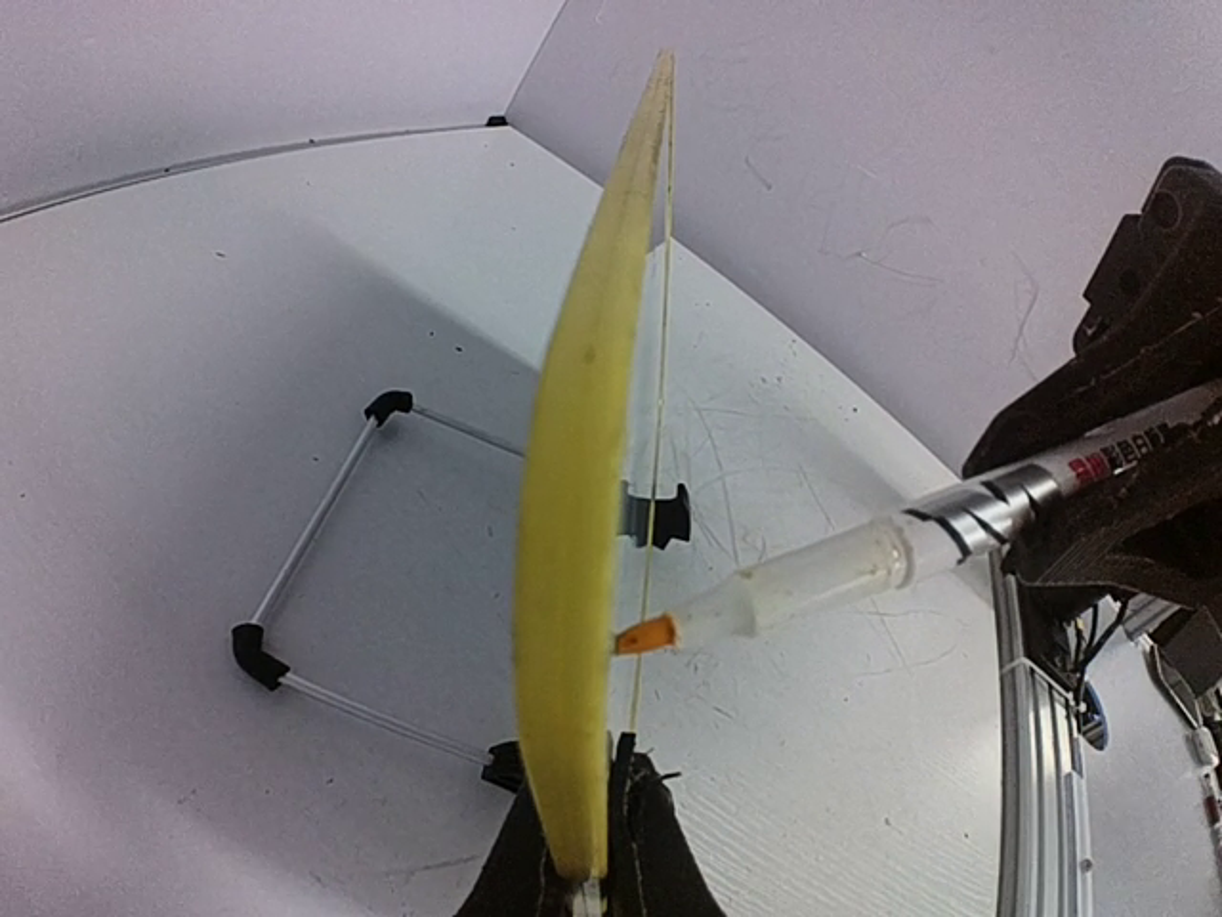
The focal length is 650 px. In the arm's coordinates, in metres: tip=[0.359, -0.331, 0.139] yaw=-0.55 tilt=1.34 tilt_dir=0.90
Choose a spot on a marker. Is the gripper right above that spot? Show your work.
Marker: at (974, 516)
Where the gripper would land: (403, 890)
Offset right in the image ≈ 0.025 m
Offset up in the image ≈ 0.014 m
Image right, in the arm's axes = (cos(yaw), sin(yaw)) = (cos(-0.55), sin(-0.55)) = (0.853, -0.523)
Image up, in the arm's axes = (-sin(yaw), cos(yaw)) = (0.523, 0.853)
Move = offset right × image right + offset up × image up = 0.025 × (0.853, -0.523) + 0.014 × (0.523, 0.853) = (0.029, -0.001) m
Goal = tip + move = (0.359, -0.331) + (0.029, -0.001) = (0.388, -0.332) m
Distance to move = √(0.029² + (-0.001)²) = 0.029 m
Lined up (within 0.02 m)? 0.029 ≥ 0.02, so no
